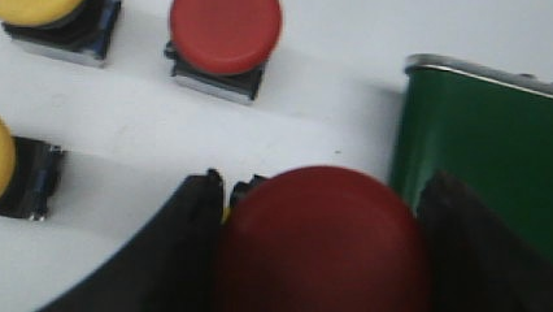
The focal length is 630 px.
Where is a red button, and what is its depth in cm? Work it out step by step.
Position in the image: (225, 16)
Edges: (170, 19), (281, 19)
Apparent span = 281 - 170 = 111 px
Physical span: about 3.6 cm
Distance from the camera = focal length * physical span / apparent span = 630 * 3.6 / 111 = 20.4 cm
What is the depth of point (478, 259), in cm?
9.3
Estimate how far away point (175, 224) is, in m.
0.101
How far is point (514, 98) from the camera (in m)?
0.228
